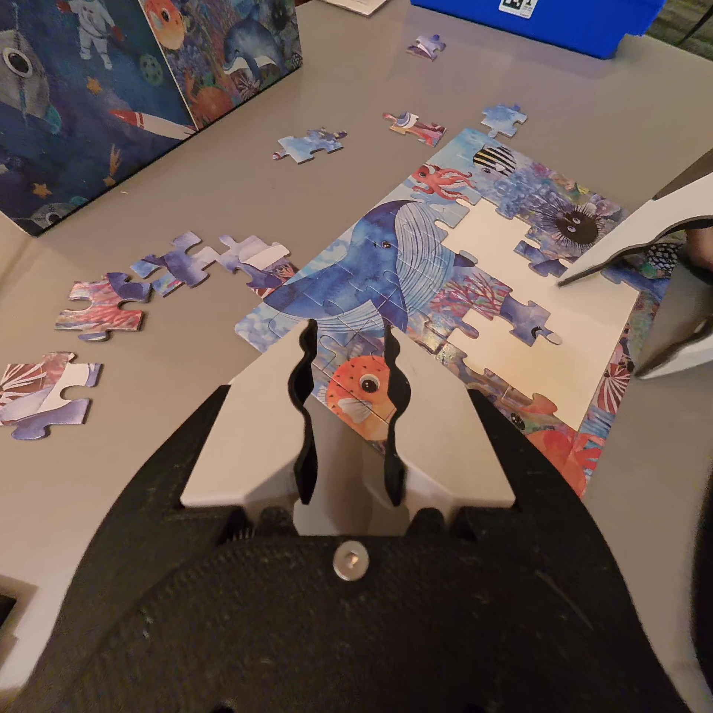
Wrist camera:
**how far is pixel (483, 185) from the picture box at (96, 108) in real life
I need it in centimetres. Number only.**
28.9

**the depth at the picture box at (96, 108)? I need it in centimetres. Number only.**
19.6

**Looking at this photo, what's the depth of the blue bin at (559, 27)? I need it in centimetres. Number only.**
36.9

**How far away does pixel (100, 199) sit from the point where this was shot? I need it in centimetres. Number only.**
21.7

**Tell me which of pixel (59, 141) and pixel (448, 135) is more distant from the lens.**
pixel (448, 135)

**the depth at pixel (264, 459)? I need it in centimetres. Number only.**
7.2

**delta depth pixel (483, 185) vs pixel (259, 453)? I need it in centimetres. Number only.**
18.8

**How far does the camera sit from pixel (673, 159)? I need it in centimetres. Number only.**
30.2

